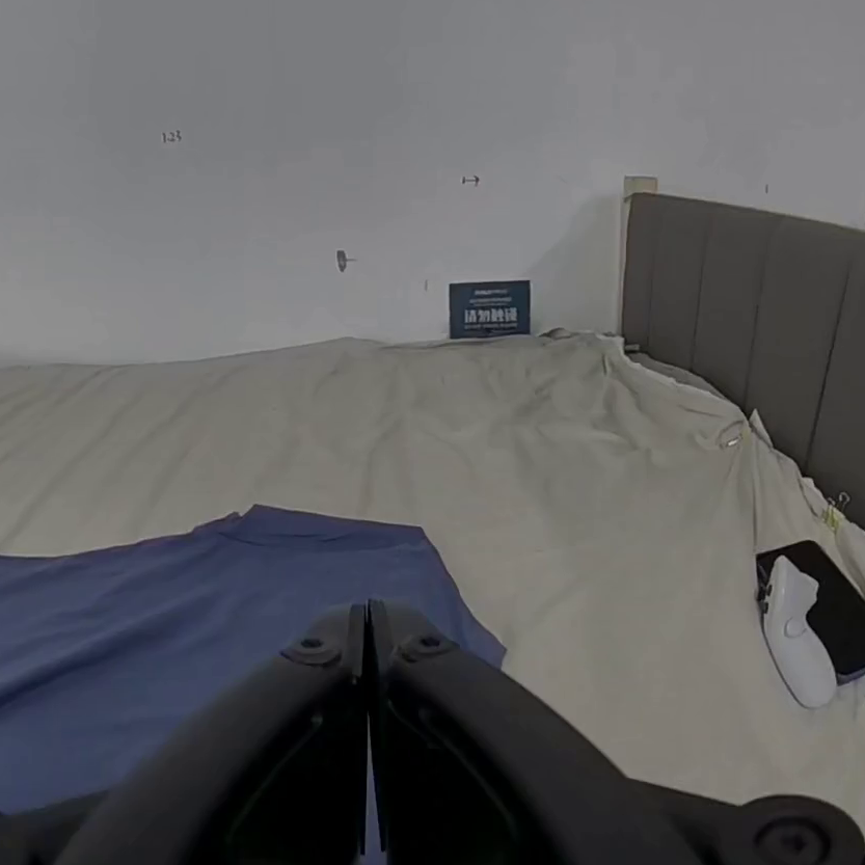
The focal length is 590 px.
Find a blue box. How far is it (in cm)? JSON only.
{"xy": [477, 308], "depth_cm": 126.0}
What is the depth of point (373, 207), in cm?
119.1
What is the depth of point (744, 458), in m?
0.61
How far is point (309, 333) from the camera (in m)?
1.26
